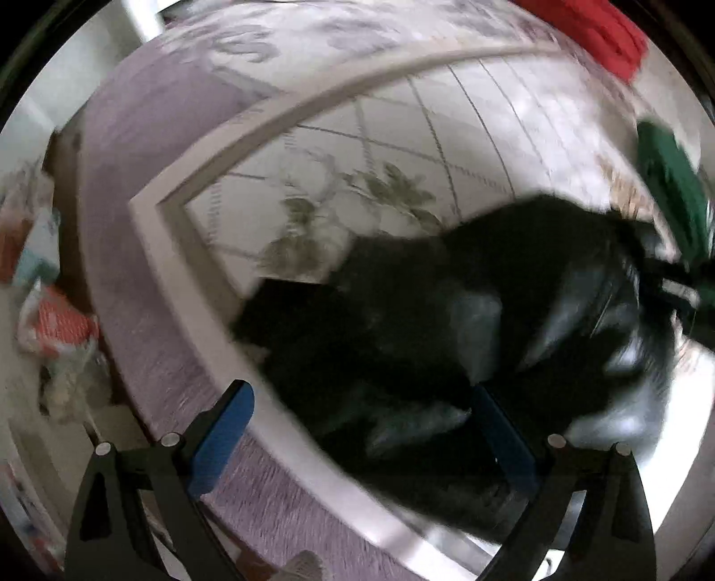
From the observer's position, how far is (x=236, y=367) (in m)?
0.140

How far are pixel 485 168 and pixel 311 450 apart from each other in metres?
0.226

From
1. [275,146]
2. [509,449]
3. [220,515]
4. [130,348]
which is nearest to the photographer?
[509,449]

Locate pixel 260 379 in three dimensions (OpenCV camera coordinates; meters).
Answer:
(-0.056, 0.044, 0.140)

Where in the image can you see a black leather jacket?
[447,322]

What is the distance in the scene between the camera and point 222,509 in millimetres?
118

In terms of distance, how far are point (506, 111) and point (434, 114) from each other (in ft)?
0.298

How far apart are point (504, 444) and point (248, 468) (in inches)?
5.22

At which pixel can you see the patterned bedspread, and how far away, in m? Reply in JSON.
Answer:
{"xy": [402, 133], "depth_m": 0.179}

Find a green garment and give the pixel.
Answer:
[674,188]

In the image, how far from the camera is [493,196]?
173mm

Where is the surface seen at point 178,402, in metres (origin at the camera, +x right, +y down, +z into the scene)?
(-0.111, 0.062, 0.132)

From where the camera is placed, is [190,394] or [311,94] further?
[311,94]

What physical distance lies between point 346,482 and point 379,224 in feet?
0.500

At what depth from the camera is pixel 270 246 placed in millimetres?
156

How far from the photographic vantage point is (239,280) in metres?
0.151

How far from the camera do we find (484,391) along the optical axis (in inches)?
3.81

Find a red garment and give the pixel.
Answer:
(603, 31)

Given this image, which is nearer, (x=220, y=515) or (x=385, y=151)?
(x=220, y=515)

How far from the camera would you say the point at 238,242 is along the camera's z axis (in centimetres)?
15.6

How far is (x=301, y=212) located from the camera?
16.2 centimetres
